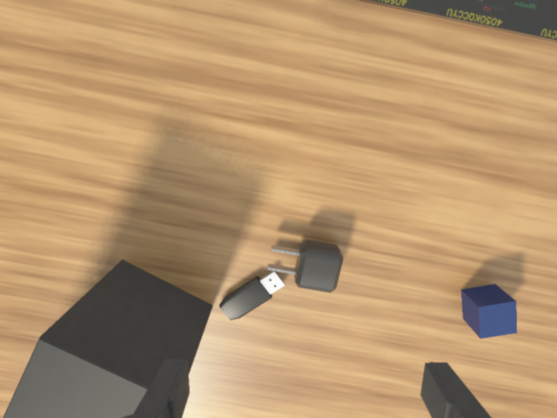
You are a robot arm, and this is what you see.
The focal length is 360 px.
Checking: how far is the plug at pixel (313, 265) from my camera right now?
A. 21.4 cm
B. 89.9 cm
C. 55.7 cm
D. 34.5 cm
A.
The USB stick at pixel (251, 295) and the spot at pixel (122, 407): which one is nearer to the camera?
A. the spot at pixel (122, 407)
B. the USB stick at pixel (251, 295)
A.
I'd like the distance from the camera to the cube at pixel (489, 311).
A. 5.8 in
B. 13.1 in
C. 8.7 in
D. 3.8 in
C.
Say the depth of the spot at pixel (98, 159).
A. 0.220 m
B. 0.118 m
A.
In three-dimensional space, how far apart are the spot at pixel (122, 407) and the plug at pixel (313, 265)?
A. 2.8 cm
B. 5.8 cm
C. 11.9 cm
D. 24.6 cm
C.
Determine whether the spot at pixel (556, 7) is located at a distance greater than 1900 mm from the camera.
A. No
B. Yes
A.
